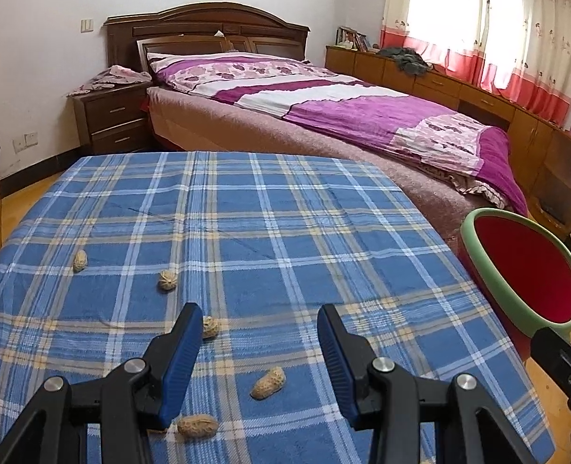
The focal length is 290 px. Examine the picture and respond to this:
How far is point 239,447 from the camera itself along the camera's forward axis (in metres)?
0.142

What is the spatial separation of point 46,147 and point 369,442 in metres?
2.101

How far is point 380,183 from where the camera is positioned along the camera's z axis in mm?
471

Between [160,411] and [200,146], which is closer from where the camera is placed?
[160,411]

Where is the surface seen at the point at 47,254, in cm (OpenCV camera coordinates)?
(-25.9, 2.4, 23.7)

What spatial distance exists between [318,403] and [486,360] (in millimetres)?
172

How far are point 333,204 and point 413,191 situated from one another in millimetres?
483

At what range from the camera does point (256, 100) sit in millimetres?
1163

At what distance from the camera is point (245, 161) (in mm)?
462

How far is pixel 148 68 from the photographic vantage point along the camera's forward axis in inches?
59.73

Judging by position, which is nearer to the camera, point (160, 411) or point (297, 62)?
point (160, 411)

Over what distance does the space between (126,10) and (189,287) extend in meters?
2.084

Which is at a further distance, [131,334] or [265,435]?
[131,334]

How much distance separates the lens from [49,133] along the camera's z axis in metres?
1.315

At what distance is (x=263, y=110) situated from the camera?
1.106 m

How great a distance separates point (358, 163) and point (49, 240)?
1.686 feet

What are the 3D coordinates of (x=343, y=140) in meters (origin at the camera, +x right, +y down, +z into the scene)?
(0.196, -0.302, 0.916)

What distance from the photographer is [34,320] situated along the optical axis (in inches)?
6.87

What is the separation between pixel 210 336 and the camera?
0.202 meters

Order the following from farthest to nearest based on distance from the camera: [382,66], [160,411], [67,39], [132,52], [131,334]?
1. [382,66]
2. [132,52]
3. [67,39]
4. [131,334]
5. [160,411]

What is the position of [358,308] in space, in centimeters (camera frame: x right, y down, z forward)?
(6.7, 6.8, 24.8)

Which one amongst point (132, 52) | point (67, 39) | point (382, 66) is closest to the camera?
point (67, 39)

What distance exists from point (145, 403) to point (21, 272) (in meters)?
0.282
